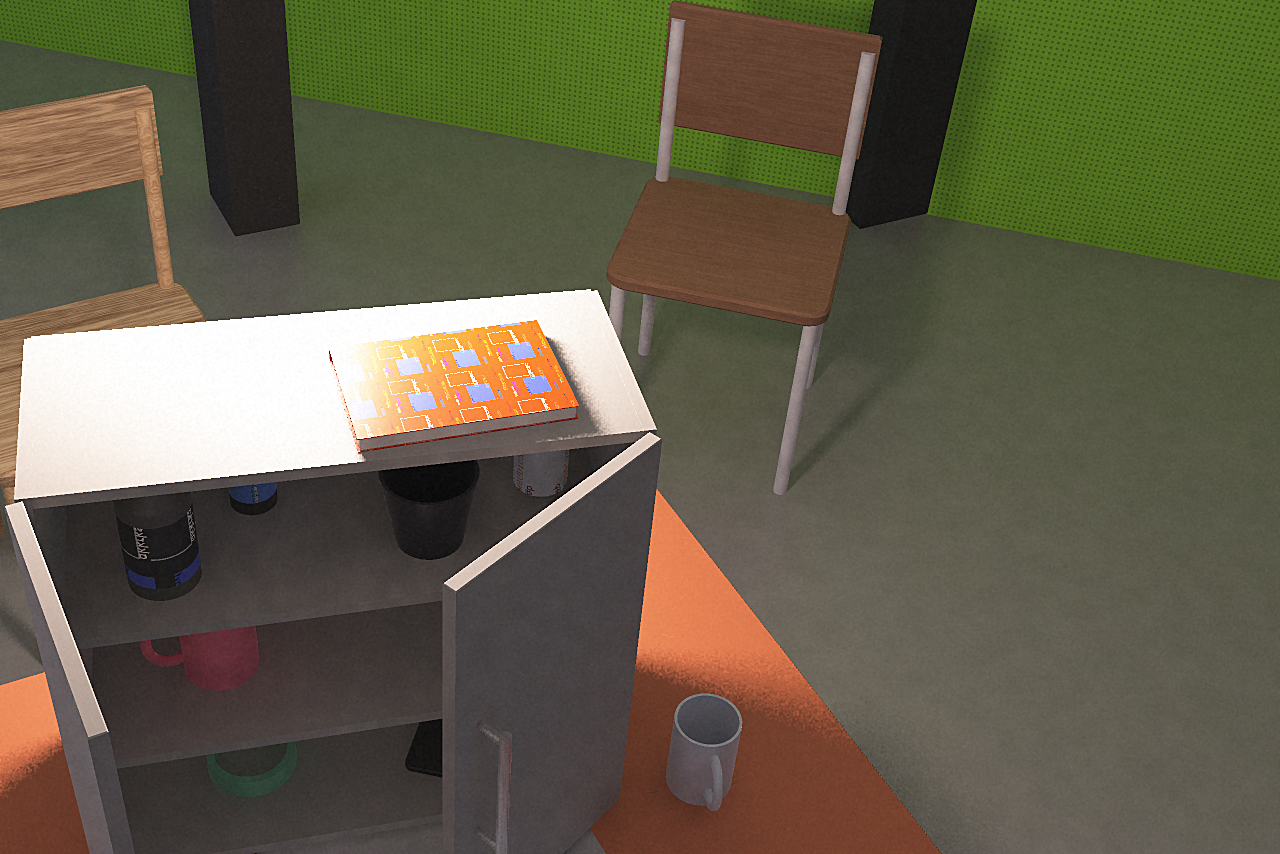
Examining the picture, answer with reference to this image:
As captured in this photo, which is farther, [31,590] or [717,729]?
[717,729]

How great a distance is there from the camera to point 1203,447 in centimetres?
340.6

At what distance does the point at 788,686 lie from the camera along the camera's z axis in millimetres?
1762

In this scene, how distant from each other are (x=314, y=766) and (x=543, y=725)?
357mm

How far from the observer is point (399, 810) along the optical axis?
1571 mm

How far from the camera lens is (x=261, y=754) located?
1.611 m

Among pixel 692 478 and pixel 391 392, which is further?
pixel 692 478

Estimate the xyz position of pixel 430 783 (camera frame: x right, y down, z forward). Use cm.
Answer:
(-22.1, 37.6, 160.0)

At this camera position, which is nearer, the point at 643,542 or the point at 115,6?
the point at 643,542

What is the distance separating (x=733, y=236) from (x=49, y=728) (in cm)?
180.0

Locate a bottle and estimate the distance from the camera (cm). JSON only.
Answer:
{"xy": [159, 545], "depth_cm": 128.8}

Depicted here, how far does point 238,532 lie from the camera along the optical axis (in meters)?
1.402

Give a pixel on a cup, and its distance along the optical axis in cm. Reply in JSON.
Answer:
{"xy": [430, 520], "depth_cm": 135.0}

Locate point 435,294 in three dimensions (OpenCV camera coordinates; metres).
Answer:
(-0.489, -0.317, 3.622)

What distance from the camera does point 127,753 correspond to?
139.9cm

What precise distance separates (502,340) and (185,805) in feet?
1.996

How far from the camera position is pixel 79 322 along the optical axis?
266.6cm

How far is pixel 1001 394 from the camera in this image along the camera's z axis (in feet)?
11.477

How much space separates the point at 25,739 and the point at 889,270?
2.699 meters
